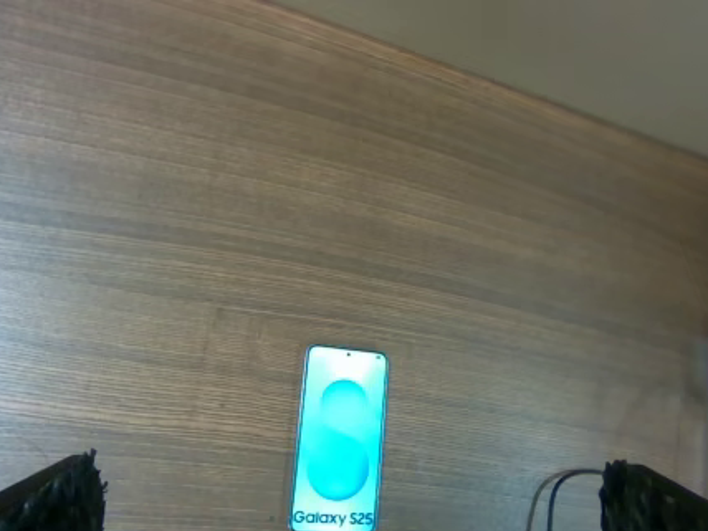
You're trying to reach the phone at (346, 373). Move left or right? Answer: left
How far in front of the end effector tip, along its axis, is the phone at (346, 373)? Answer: 29.9 centimetres
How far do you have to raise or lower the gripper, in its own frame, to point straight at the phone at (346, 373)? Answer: down by 17.7 centimetres
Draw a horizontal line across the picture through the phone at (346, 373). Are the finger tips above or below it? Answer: below
